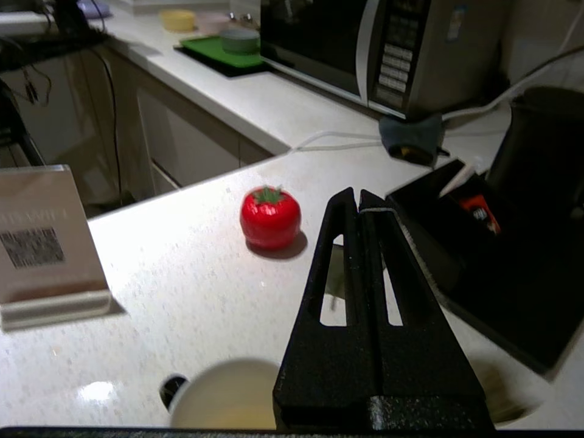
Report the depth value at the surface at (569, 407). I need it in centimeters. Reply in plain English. In this image, the depth of the surface at (569, 407) is roughly 35.6 cm.
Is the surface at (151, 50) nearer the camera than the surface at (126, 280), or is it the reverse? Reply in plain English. From the camera's viewpoint, the closer of the surface at (151, 50) and the surface at (126, 280) is the surface at (126, 280).
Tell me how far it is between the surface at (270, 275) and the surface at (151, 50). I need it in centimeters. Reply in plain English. The straight-line distance between the surface at (270, 275) and the surface at (151, 50) is 97.0 cm.
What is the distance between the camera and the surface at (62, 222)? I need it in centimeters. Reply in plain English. The surface at (62, 222) is at a depth of 37.9 cm.
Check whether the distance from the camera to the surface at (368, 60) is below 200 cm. yes
